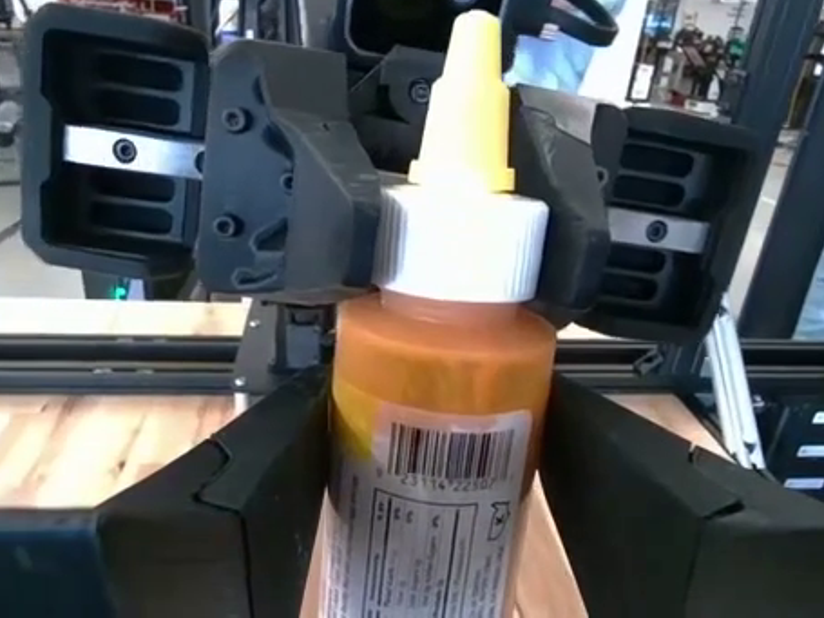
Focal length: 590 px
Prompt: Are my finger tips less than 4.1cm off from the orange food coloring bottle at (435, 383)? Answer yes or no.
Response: yes

